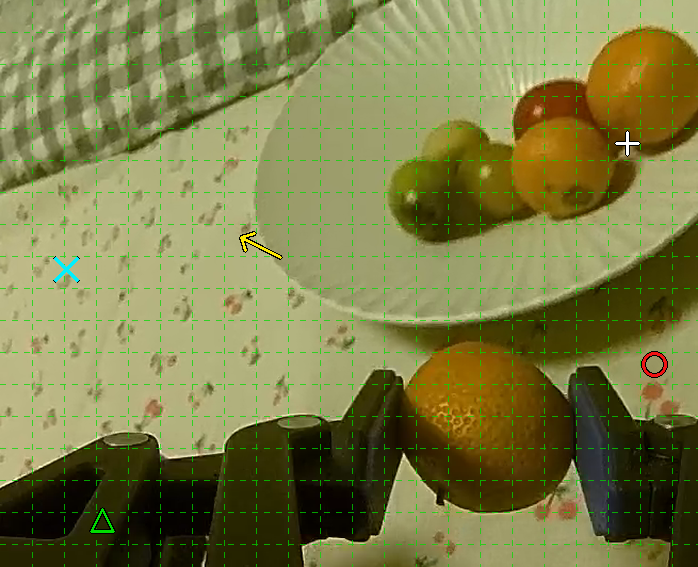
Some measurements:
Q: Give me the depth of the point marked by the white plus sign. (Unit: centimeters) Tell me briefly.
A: Close to 27.7 cm.
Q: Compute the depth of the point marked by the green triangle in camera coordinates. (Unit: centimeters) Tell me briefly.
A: 7.8 cm, roughly.
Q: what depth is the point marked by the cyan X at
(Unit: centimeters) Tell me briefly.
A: About 47.4 cm from the camera.
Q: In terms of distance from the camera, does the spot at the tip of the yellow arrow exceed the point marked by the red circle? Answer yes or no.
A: Yes.
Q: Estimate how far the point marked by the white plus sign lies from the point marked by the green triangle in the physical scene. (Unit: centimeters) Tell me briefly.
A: They're about 24.9 cm apart.
